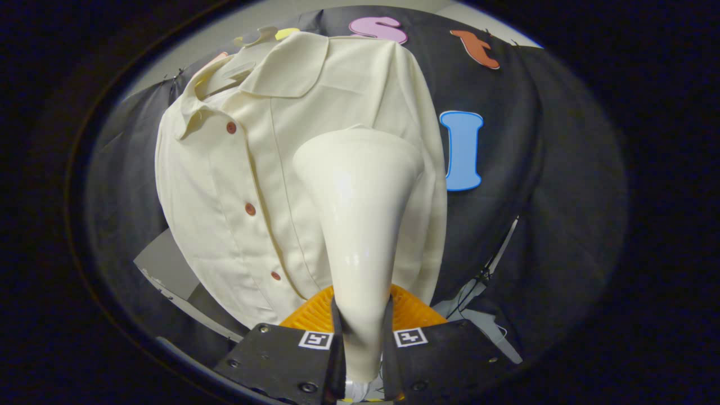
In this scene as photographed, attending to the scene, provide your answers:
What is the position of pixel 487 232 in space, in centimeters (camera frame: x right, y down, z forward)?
(53.5, 10.9, 66.1)

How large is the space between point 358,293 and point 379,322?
27 mm

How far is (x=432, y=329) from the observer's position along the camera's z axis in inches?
2.53

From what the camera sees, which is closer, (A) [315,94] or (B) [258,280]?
(A) [315,94]

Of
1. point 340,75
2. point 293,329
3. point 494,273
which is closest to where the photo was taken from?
point 293,329

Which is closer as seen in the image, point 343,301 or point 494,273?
point 343,301

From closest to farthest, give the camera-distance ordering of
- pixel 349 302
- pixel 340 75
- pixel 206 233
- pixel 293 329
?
pixel 293 329
pixel 349 302
pixel 340 75
pixel 206 233

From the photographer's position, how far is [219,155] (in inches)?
5.79

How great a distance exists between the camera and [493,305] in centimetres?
80.7

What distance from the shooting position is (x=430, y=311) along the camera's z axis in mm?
89

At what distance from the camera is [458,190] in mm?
567

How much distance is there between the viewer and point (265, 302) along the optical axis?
0.767 feet

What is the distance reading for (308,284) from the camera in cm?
21.6

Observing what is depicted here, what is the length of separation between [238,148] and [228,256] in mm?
169

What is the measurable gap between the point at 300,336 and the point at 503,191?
0.765m

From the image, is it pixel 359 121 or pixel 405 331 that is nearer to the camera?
pixel 405 331

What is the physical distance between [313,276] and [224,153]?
0.196 metres

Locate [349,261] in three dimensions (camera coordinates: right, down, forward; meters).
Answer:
(-0.008, 0.034, 0.101)

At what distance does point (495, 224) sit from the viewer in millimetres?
640

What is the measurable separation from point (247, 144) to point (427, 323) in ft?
0.725

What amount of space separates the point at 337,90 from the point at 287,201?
138mm

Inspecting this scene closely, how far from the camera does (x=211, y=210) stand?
0.175 m

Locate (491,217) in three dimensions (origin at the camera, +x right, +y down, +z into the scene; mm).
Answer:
(516, 37, 618)
